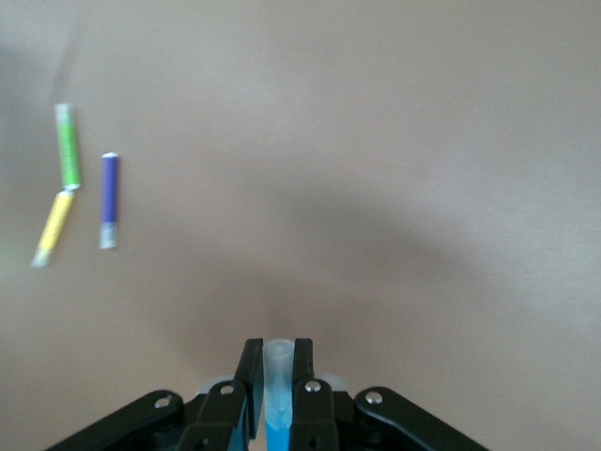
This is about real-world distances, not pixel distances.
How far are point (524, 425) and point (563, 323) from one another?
0.093 metres

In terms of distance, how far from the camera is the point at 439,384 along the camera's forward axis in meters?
0.333

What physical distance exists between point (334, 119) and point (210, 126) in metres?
0.161

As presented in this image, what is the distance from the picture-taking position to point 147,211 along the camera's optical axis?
488mm

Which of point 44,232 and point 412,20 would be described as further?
point 44,232

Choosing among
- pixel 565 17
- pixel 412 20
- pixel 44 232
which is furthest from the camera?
pixel 44 232

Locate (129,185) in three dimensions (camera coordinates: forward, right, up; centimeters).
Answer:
(50.3, -24.1, 5.8)

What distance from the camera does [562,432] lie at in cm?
29.3

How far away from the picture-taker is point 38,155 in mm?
594

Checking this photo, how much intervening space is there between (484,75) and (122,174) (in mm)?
460

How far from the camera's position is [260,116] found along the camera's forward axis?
416mm

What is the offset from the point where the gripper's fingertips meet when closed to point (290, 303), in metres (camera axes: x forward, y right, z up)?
(0.233, -0.002, -0.023)

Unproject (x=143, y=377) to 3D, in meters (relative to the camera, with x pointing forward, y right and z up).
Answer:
(0.488, -0.216, -0.203)

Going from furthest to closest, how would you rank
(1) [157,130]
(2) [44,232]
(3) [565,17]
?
(2) [44,232], (1) [157,130], (3) [565,17]

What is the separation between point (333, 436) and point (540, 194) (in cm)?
29.8

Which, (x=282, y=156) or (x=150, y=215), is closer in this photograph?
(x=282, y=156)

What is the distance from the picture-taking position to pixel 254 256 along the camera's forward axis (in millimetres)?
417

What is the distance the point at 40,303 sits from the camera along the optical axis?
58.5 cm

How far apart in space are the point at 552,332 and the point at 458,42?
0.265 metres

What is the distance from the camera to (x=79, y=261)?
54.6cm

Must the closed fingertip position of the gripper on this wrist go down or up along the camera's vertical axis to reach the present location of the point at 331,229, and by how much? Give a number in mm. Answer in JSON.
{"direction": "up", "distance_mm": 57}

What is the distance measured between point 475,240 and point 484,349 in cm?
9.6

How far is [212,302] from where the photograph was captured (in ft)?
1.446

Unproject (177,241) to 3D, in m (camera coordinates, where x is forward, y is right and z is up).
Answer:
(0.465, -0.160, -0.018)

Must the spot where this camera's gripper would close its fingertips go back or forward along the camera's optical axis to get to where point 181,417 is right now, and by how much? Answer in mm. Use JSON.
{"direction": "back", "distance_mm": 54}

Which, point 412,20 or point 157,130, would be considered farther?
point 157,130

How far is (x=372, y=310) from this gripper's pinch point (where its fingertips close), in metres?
0.213
